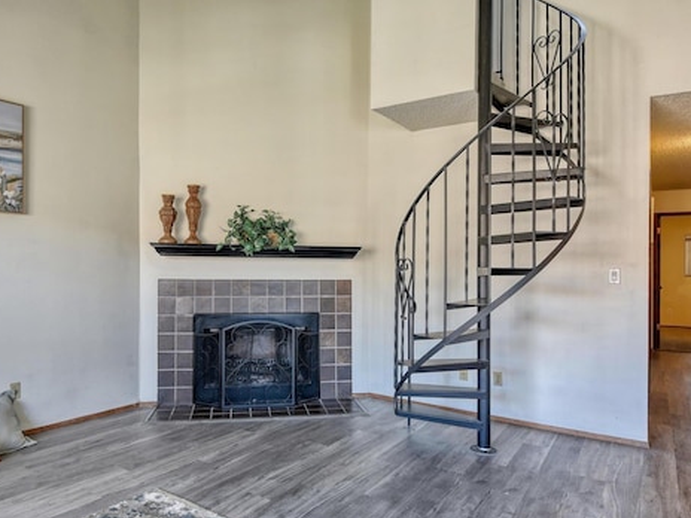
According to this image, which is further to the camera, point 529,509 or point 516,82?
point 516,82

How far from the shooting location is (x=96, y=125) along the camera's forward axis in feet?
12.9

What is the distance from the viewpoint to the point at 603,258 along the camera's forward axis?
3.59 metres

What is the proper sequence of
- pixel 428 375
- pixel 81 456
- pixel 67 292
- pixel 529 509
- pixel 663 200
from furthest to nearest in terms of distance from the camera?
pixel 663 200, pixel 428 375, pixel 67 292, pixel 81 456, pixel 529 509

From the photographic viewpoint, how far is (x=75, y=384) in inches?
149

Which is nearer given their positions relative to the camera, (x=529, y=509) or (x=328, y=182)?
(x=529, y=509)

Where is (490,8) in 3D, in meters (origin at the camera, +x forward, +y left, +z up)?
(3.47, -1.01, 1.75)

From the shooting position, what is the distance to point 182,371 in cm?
425

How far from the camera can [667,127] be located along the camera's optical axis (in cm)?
410

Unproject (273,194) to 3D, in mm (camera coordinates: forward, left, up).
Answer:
(4478, 658, 586)

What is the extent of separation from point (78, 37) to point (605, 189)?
4.14 meters

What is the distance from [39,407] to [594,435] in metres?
4.02

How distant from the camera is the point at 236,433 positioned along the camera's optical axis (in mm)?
3631

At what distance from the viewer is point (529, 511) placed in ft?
8.33

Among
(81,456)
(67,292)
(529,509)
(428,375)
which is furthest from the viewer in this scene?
(428,375)

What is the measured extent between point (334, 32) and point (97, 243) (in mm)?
2819

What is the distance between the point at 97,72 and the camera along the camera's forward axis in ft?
13.0

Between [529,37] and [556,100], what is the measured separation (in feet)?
1.85

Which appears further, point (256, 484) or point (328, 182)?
point (328, 182)

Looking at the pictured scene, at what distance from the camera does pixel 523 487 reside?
2815 mm

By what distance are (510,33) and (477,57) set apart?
0.66m

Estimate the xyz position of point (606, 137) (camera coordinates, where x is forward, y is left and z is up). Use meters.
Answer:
(3.58, -1.86, 0.87)

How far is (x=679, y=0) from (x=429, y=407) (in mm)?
3500
